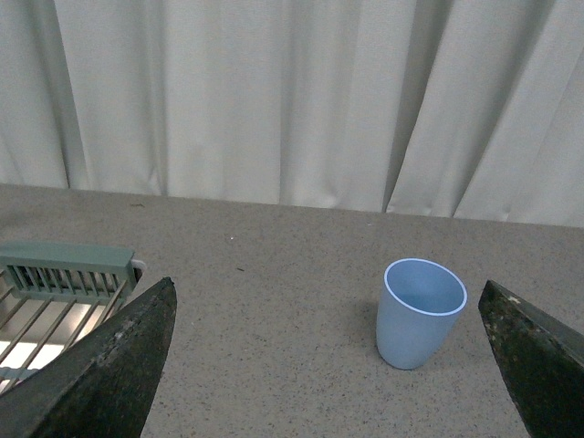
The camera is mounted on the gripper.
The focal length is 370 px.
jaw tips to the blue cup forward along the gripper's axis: 23 cm
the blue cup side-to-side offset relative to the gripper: 14 cm to the right
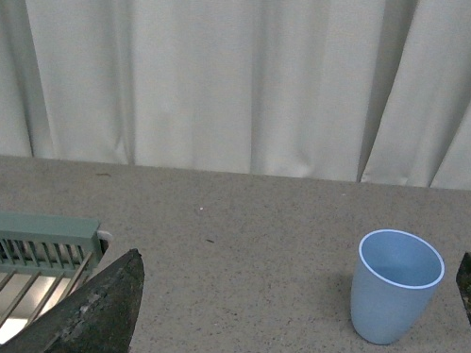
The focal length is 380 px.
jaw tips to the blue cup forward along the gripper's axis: 23 cm
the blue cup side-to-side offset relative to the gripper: 14 cm to the right
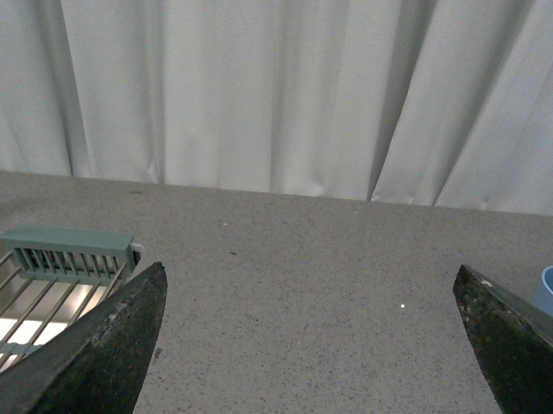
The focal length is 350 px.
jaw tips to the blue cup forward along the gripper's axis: 20 cm
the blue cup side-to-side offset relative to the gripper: 29 cm to the right
